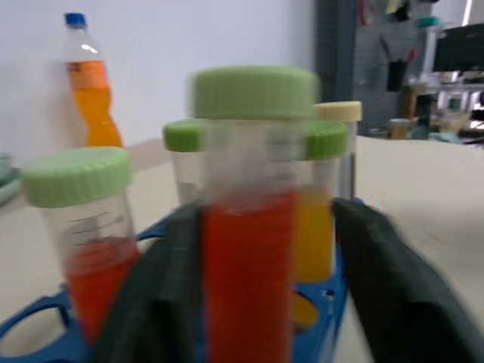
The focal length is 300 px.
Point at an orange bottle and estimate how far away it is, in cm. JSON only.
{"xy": [89, 85], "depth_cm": 49.0}
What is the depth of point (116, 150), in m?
0.112
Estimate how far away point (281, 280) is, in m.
0.092
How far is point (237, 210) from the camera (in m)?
0.083
